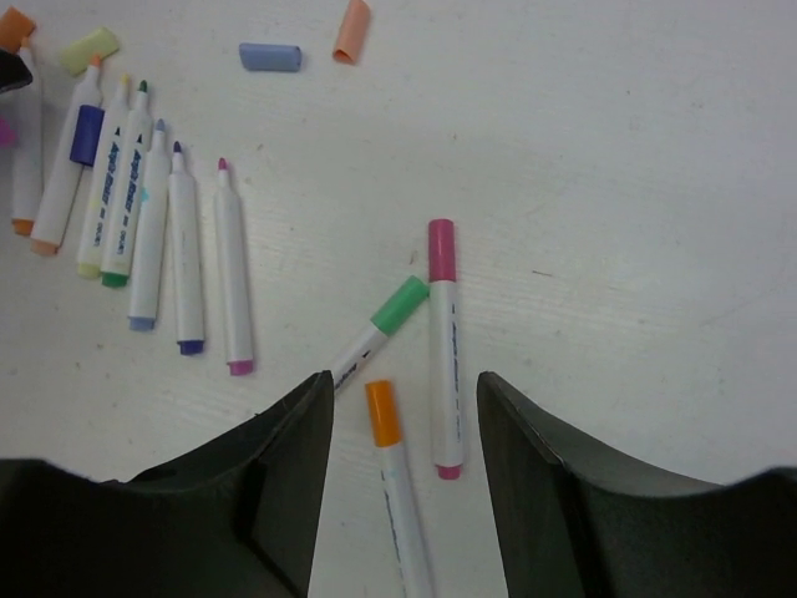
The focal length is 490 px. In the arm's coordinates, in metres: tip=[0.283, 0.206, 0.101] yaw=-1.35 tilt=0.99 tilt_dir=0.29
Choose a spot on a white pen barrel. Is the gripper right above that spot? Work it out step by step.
White pen barrel: pixel (443, 368)
Where the gripper would land: (424, 364)
Gap right in the image: about 0.010 m
Gap up in the image: about -0.001 m
Image right, in the arm's axes = (cos(yaw), sin(yaw)) = (cos(-1.35), sin(-1.35)) = (0.219, -0.976)
Image up, in the arm's axes = (-sin(yaw), cos(yaw)) = (0.976, 0.219)
Move = gap right * image right + gap up * image up = 0.010 * (0.219, -0.976) + (-0.001) * (0.976, 0.219) = (0.001, -0.010) m
New position = tip + move = (0.283, 0.206) + (0.001, -0.010) = (0.284, 0.196) m
Distance to move = sqrt(0.001^2 + (-0.010)^2) = 0.010 m
Lined up (within 0.02 m)? 0.010 < 0.02, so yes
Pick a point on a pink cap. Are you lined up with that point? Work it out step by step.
Pink cap: pixel (441, 229)
Where the gripper would land: (424, 364)
Gap right in the image: about 0.008 m
Gap up in the image: about 0.065 m
Image right, in the arm's axes = (cos(yaw), sin(yaw)) = (cos(-1.35), sin(-1.35)) = (0.219, -0.976)
Image up, in the arm's axes = (-sin(yaw), cos(yaw)) = (0.976, 0.219)
Move = gap right * image right + gap up * image up = 0.008 * (0.219, -0.976) + 0.065 * (0.976, 0.219) = (0.065, 0.006) m
New position = tip + move = (0.283, 0.206) + (0.065, 0.006) = (0.348, 0.212) m
Distance to move = sqrt(0.065^2 + 0.006^2) = 0.065 m
Lined up (within 0.02 m)? 0.065 >= 0.02, so no
